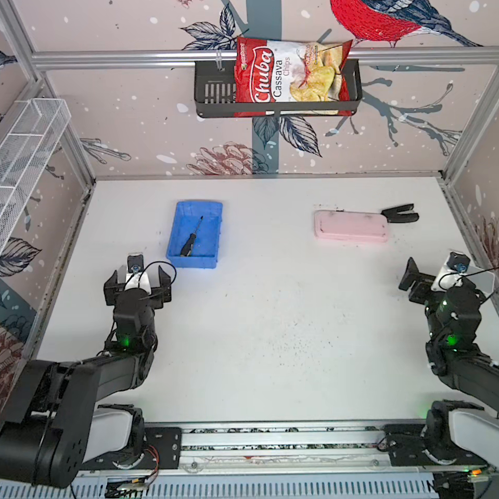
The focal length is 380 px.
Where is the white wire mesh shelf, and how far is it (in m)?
(6, 172), 0.814 m
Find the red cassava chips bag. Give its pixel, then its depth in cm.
(269, 69), 88.6 cm
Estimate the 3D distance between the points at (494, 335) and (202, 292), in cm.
71.9
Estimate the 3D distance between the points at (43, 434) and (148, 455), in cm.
40.3
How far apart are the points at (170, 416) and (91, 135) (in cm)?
81.4
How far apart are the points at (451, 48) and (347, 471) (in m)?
0.986
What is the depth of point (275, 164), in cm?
124.7
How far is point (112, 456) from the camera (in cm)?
68.8
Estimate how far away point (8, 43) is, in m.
0.887
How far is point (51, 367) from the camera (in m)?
0.492
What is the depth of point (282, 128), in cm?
115.0
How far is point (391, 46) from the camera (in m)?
0.961
